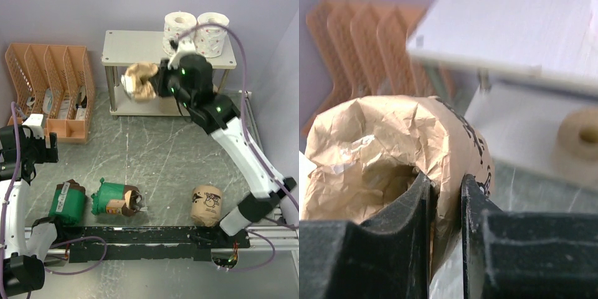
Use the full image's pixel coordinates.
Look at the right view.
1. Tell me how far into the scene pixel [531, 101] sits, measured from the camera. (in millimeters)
587 mm.
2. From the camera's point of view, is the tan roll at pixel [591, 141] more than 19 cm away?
Yes.
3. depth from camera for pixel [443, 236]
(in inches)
4.7 in.
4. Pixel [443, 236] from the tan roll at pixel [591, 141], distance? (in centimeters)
38.7 cm.
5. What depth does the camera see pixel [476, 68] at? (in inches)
12.4 in.
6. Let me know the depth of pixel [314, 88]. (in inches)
28.7 in.
